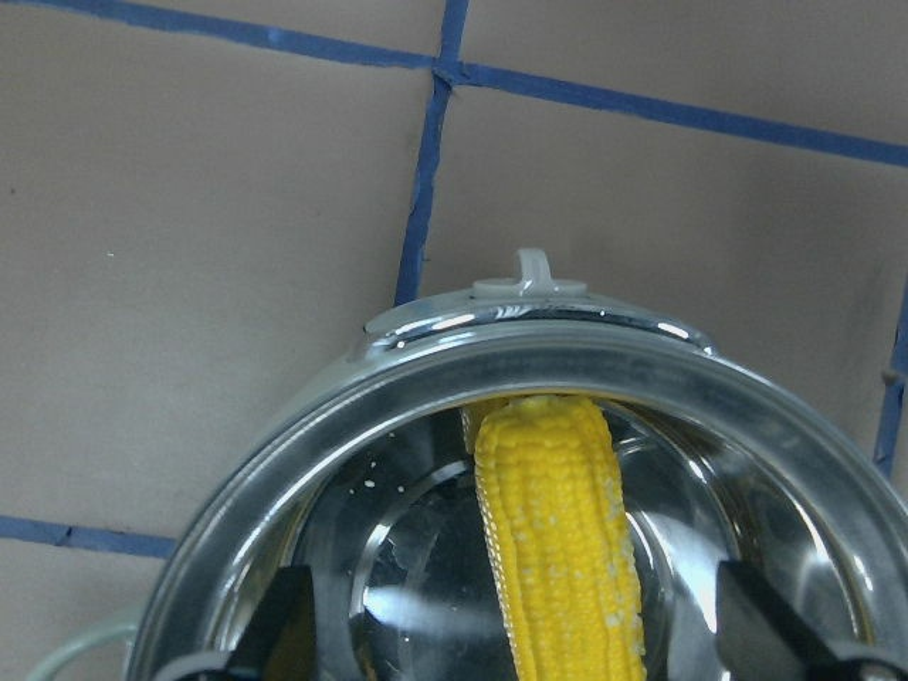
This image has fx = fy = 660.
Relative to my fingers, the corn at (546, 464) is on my right.
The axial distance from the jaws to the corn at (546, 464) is 2.2in.
